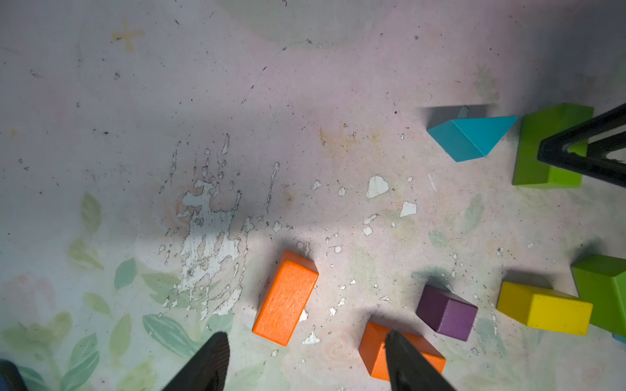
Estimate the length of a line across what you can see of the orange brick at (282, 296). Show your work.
Physical span: about 3.1 cm
Edges: (266, 289), (304, 307)
Apparent span = sqrt((304 - 266)^2 + (307 - 289)^2) = 42 px
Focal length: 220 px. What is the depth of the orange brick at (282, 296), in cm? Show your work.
Depth = focal length * physical span / apparent span = 220 * 3.1 / 42 = 16.2 cm
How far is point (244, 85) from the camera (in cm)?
17.7
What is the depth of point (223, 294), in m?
0.186
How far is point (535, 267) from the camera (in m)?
0.210
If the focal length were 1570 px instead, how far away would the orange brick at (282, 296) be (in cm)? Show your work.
Depth = focal length * physical span / apparent span = 1570 * 3.1 / 42 = 115.9 cm
